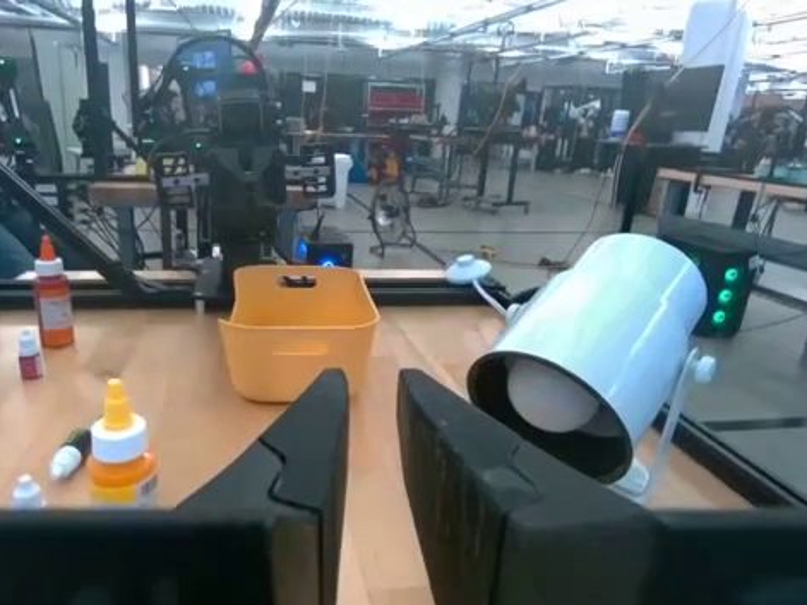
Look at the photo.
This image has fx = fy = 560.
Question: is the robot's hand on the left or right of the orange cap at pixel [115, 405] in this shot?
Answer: right

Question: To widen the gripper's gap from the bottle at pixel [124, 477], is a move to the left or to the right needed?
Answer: right

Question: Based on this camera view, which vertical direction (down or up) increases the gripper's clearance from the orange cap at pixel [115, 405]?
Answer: up

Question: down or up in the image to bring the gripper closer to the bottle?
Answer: down

